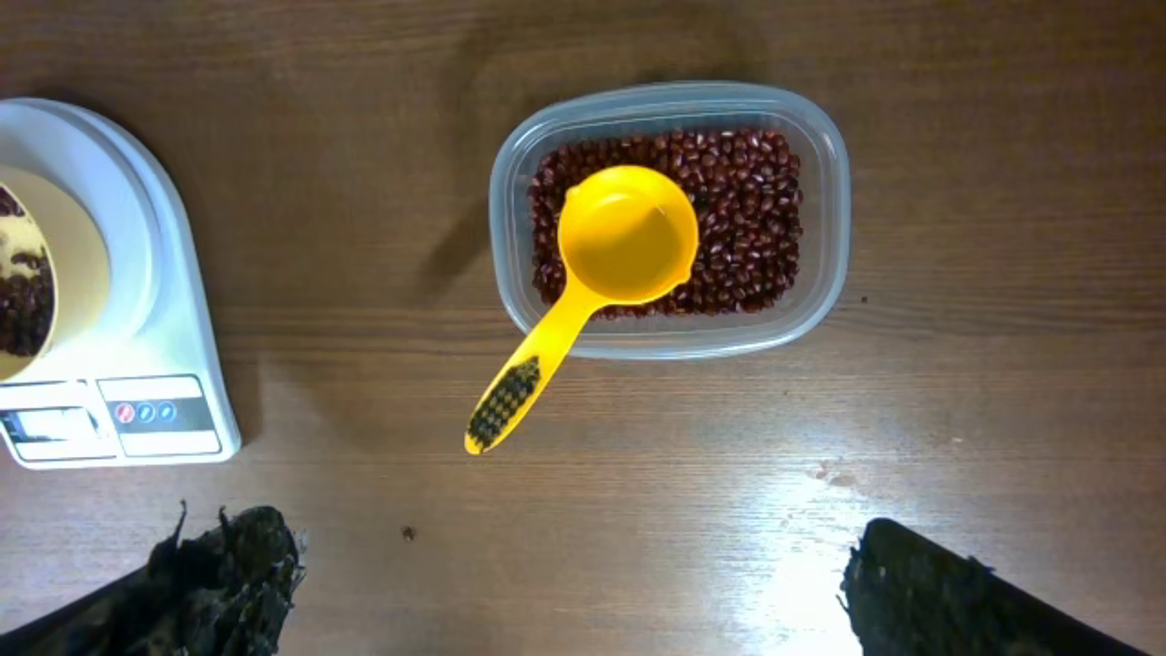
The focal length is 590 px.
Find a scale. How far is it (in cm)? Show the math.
Position in the image: (115, 403)
Opposite edges: (120, 128), (120, 465)
Span in the image = 465 - 128 = 337 px
Physical span ≈ 21.1 cm
Depth = focal length * physical span / span in the image = 590 * 21.1 / 337 = 36.9 cm
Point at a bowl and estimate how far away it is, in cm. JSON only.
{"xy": [55, 228], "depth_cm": 29.2}
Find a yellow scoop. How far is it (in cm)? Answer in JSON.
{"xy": [629, 235], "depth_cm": 27.7}
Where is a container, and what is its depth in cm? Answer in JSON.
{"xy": [653, 108], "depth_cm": 25.6}
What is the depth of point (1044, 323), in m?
0.33
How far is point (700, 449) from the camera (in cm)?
36.4
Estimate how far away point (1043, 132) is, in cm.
31.2
